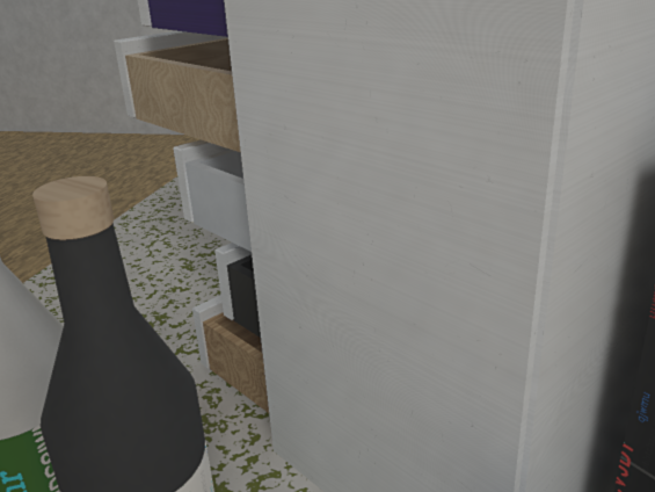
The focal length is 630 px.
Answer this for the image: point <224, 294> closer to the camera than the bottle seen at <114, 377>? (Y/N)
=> N.
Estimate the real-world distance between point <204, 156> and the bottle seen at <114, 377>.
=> 285 mm.
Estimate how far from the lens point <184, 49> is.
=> 566 mm.
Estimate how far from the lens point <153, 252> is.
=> 897 mm.
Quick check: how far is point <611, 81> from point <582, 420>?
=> 206 mm.
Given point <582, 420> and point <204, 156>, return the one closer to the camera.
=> Point <582, 420>.
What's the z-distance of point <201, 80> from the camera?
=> 464 mm.
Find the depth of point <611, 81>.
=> 270 mm.
